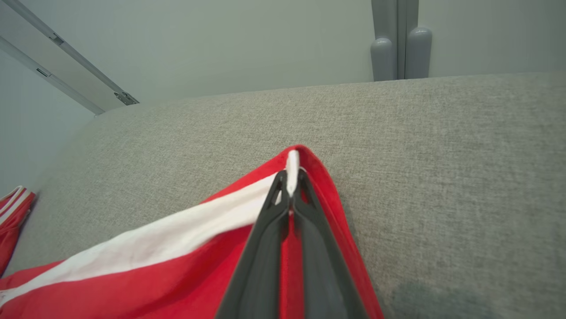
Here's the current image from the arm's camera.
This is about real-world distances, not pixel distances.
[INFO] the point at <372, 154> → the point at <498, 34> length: 358 mm
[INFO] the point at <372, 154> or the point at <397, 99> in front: the point at <372, 154>
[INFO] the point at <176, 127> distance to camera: 221 mm
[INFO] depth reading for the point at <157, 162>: 197 mm
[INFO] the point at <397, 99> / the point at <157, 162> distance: 202 mm
